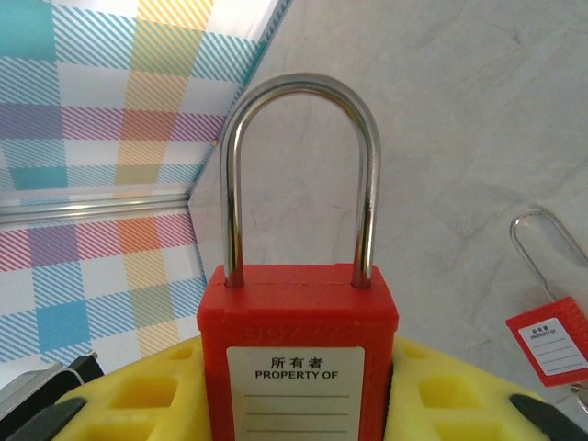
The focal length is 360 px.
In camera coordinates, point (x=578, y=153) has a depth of 21.7 centimeters.
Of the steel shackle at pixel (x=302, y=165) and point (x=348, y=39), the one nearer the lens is point (x=348, y=39).
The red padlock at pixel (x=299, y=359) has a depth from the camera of 7.0 centimeters.
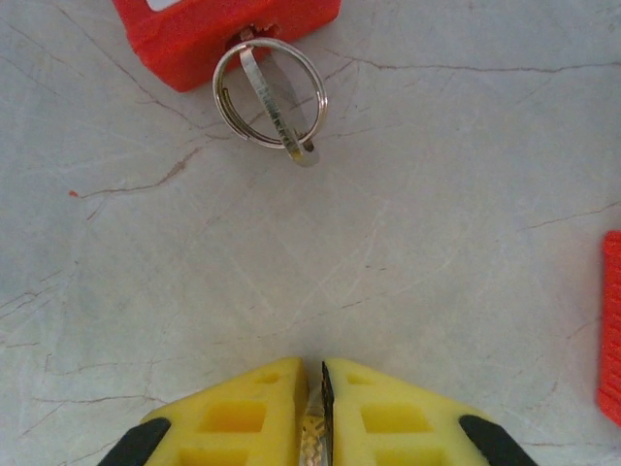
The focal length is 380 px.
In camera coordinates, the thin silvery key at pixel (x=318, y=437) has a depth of 9.3 centimeters.
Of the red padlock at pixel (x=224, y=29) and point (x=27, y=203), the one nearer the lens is the red padlock at pixel (x=224, y=29).
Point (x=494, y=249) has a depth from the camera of 8.9 centimeters.
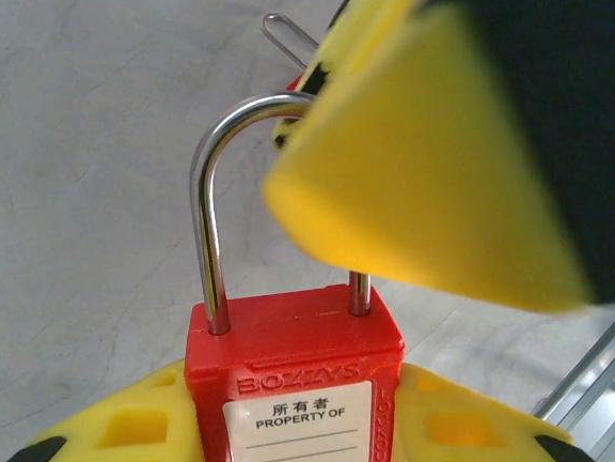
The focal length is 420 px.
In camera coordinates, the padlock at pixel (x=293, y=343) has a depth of 7.5 centimeters.
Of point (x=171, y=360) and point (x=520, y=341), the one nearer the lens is point (x=171, y=360).
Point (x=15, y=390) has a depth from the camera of 25.0 centimeters.
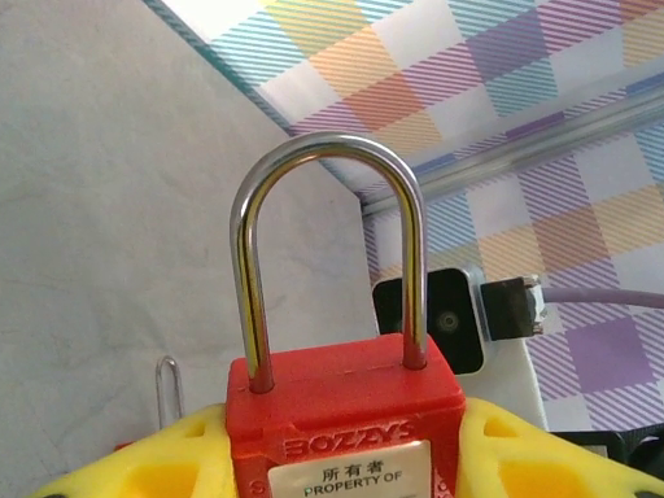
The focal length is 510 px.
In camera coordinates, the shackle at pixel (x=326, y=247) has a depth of 69.8 centimeters.
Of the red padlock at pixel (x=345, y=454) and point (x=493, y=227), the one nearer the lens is the red padlock at pixel (x=345, y=454).
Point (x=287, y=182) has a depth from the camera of 65.2 centimeters.
